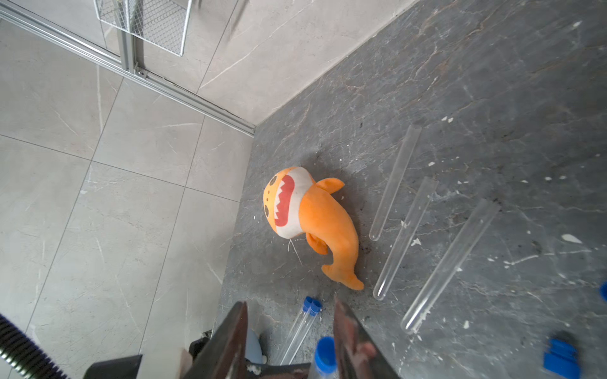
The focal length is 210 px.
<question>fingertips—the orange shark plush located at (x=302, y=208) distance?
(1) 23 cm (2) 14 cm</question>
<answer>(1) 23 cm</answer>
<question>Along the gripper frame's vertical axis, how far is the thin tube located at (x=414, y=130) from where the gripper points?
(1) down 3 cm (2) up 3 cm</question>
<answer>(2) up 3 cm</answer>
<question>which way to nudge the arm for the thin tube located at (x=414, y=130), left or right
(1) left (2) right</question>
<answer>(2) right</answer>
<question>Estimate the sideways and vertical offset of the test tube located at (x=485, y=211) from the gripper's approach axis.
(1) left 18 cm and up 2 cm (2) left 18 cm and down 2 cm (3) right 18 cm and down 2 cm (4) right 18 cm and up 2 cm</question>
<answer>(3) right 18 cm and down 2 cm</answer>
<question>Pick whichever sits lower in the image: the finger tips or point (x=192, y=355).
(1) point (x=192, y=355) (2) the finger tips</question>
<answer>(1) point (x=192, y=355)</answer>
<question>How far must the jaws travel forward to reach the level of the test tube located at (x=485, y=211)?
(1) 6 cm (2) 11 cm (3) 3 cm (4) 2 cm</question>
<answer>(2) 11 cm</answer>
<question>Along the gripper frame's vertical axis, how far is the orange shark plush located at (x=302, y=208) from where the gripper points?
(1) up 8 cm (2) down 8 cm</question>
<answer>(2) down 8 cm</answer>
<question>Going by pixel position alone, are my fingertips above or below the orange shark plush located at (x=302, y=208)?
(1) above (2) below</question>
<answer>(2) below</answer>
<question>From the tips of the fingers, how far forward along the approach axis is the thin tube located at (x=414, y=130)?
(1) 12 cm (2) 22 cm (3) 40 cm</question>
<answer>(2) 22 cm</answer>
